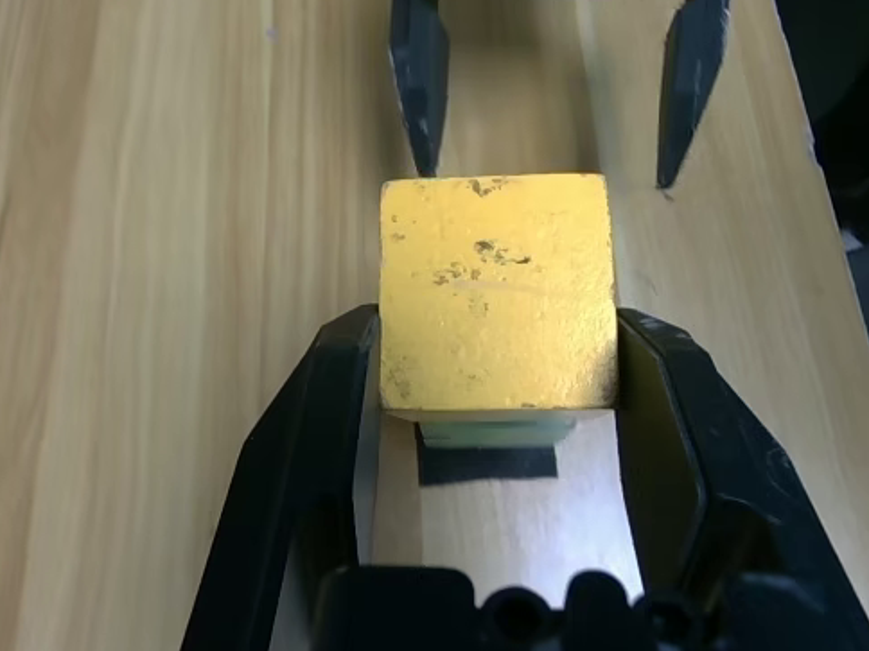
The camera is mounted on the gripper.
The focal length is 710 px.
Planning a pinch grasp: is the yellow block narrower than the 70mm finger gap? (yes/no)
Yes
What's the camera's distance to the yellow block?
Approximately 112mm
